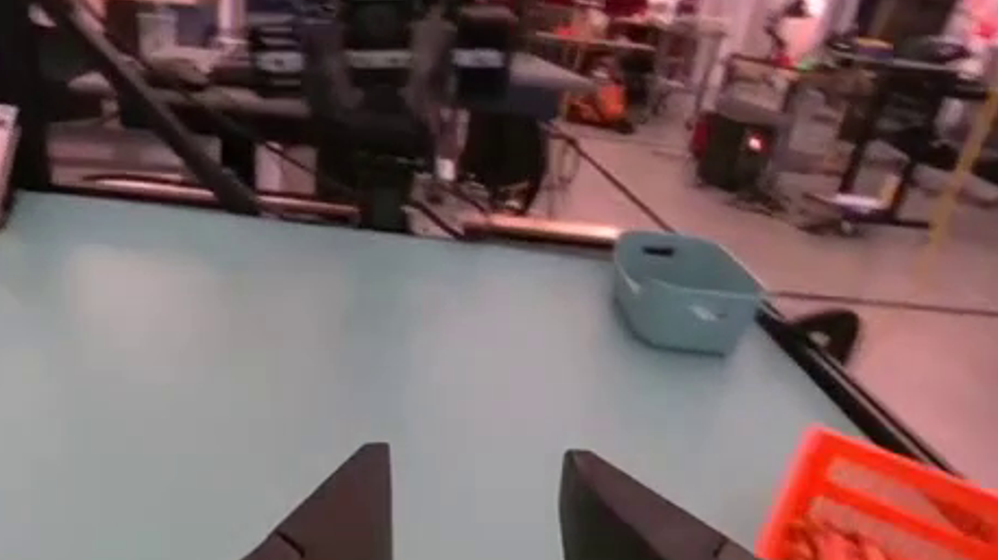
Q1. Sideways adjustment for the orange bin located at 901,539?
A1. Right 254 mm

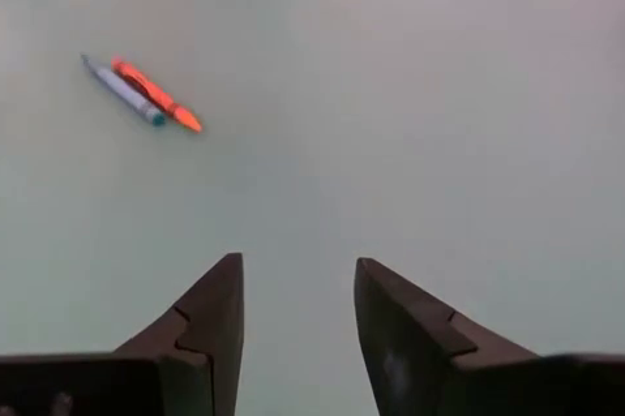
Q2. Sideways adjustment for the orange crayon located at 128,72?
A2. Left 98 mm

